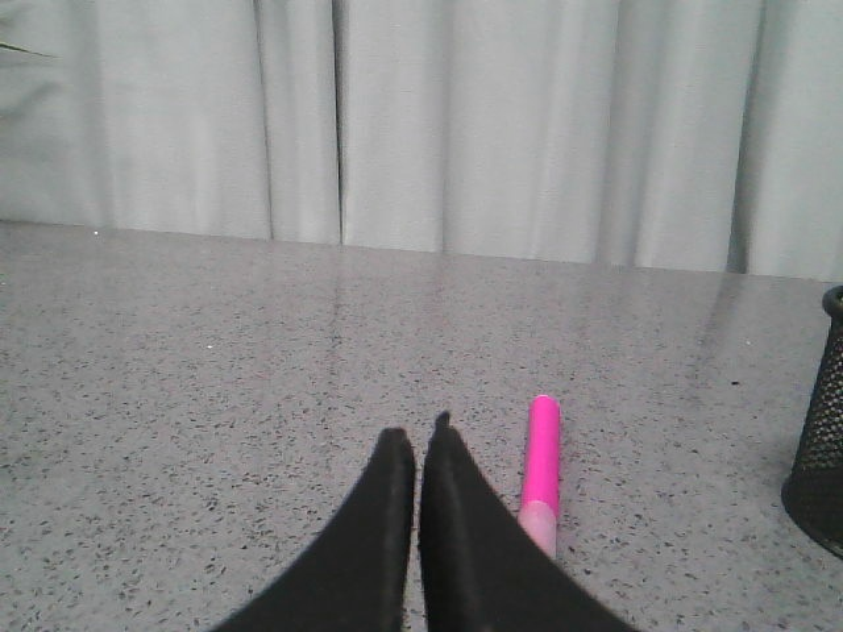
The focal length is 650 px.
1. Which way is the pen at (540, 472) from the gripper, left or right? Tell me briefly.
Should be right.
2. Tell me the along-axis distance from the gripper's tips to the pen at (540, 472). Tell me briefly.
Approximately 0.139 meters.
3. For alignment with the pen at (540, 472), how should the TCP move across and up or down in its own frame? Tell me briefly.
It's 0.054 meters to the right and 0.101 meters down.
